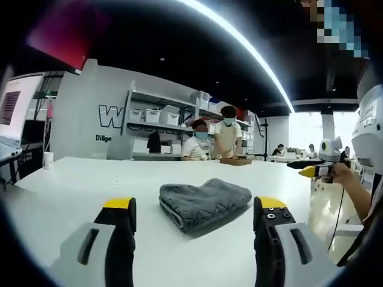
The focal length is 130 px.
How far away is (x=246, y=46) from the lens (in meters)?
1.592

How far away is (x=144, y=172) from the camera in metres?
0.717

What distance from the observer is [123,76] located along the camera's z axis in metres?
2.277

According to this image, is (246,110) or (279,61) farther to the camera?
(246,110)

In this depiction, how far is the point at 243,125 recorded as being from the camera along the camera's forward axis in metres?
4.494

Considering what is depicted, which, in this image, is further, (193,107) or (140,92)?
(193,107)

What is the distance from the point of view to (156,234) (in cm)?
19.8

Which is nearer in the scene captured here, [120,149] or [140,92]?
[120,149]

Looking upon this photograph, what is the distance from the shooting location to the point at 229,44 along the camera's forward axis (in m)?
2.009

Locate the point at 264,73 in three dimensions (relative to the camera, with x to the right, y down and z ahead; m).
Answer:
(2.084, -2.044, 2.836)

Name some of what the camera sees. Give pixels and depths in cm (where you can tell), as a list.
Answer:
- wooden tray (235, 160): 134.3 cm
- white table (72, 185)
- folded grey towel (205, 202): 27.5 cm

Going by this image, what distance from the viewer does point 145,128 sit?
262.0 centimetres

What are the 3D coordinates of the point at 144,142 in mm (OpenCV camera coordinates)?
(-1007, -23, 2457)

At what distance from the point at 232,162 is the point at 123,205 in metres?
1.374

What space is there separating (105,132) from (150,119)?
1.045 m

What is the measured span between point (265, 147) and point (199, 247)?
2316mm

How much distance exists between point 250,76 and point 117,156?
3896 mm

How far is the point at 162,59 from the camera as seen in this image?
8.109 ft
